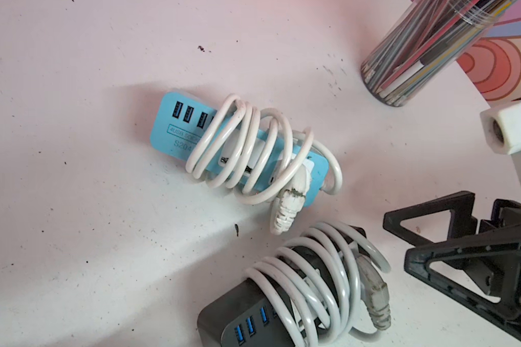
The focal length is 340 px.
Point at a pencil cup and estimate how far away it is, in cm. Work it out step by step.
Position in the image: (443, 22)
Edges: (402, 20), (448, 63)
Size in pixels = sqrt((448 - 402)^2 + (63 - 20)^2) = 63 px
Actual size ≈ 7.6 cm
Distance from the camera = focal length * actual size / size in pixels = 340 * 7.6 / 63 = 41.0 cm
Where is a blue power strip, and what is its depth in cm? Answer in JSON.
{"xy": [185, 117], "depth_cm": 28.7}
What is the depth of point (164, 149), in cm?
29.2
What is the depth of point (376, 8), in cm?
59.0
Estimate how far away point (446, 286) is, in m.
0.234
